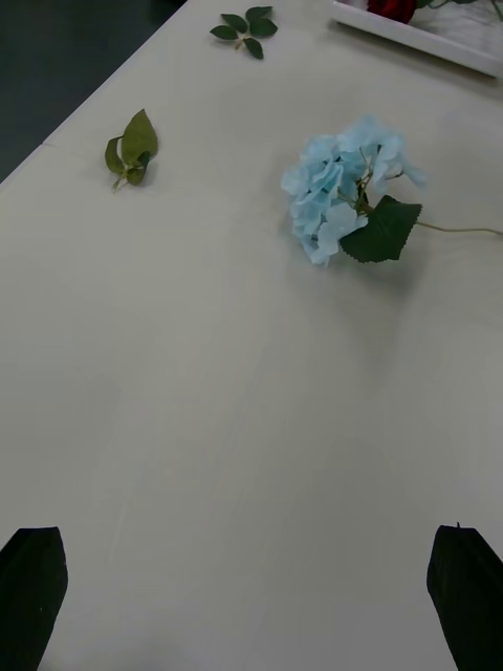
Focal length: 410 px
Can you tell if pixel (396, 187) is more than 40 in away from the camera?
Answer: No
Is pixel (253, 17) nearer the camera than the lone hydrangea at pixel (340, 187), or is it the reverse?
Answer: The lone hydrangea at pixel (340, 187)
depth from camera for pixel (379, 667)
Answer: Approximately 12.2 in
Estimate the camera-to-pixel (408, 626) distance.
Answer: Approximately 12.7 in
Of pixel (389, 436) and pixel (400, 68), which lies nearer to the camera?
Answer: Pixel (389, 436)
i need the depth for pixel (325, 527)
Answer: Approximately 13.7 in
